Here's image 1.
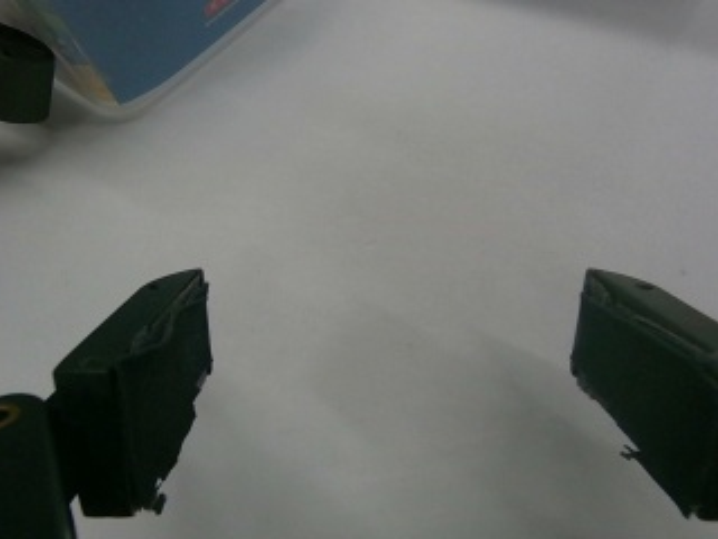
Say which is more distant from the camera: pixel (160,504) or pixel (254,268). Pixel (254,268).
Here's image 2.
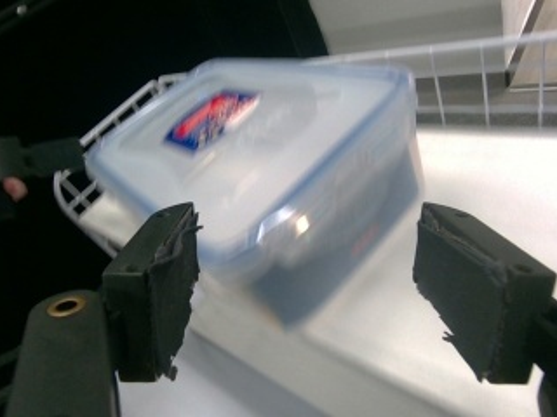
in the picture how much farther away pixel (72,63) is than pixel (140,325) 96.9 cm, approximately.
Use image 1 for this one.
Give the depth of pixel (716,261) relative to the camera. Around 13.5 cm.
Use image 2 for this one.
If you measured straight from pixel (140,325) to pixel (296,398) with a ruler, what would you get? Roughly 33.2 cm in a straight line.
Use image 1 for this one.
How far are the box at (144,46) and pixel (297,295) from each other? Best guess: 10.0 cm.
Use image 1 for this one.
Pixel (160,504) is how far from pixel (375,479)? Somewhere around 5.3 cm.
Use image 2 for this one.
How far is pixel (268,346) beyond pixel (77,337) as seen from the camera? About 34.9 cm.
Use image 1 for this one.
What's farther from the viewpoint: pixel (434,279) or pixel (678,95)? That's pixel (678,95).
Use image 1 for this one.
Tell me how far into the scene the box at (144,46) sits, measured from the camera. Roughly 16.0 cm.
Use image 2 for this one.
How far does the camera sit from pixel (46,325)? About 6.2 cm.
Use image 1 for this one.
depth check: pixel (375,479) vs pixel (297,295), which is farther Pixel (297,295) is deeper.
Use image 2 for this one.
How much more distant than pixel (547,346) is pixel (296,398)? Pixel (296,398) is 29.1 cm farther back.
